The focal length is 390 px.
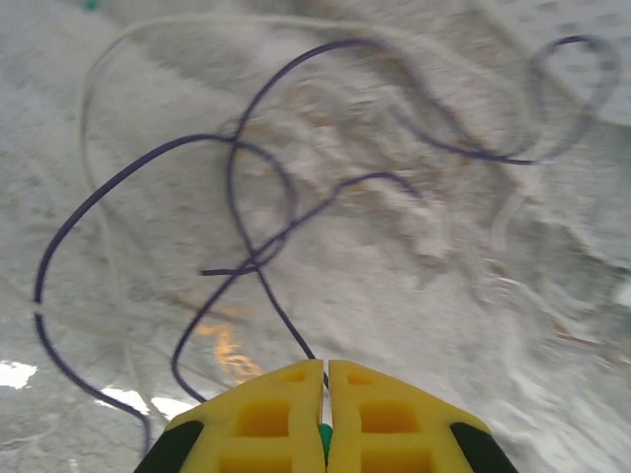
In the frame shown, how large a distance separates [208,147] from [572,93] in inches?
6.48

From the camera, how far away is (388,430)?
73 mm

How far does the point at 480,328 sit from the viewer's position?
0.574ft

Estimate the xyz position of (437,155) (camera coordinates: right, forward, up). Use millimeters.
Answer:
(47, 157, 33)

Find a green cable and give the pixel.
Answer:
[324, 438]

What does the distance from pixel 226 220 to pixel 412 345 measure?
9.3cm

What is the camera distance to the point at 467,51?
6.13 inches

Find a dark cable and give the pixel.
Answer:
[258, 267]

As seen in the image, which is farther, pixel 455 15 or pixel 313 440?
pixel 455 15

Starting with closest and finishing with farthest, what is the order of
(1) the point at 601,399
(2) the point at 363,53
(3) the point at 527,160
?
(2) the point at 363,53, (3) the point at 527,160, (1) the point at 601,399

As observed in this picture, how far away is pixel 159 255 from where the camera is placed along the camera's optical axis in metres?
0.127

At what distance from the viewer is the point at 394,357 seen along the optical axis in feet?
0.530

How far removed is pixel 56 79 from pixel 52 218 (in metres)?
0.041

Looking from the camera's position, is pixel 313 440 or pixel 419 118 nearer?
pixel 313 440

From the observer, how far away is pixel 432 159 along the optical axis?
0.156 meters

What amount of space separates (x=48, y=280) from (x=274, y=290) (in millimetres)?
71

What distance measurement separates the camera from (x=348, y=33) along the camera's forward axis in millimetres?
139

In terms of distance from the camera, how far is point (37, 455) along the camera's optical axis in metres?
0.122

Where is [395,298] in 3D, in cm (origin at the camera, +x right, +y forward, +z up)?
(3.1, 15.8, -2.5)
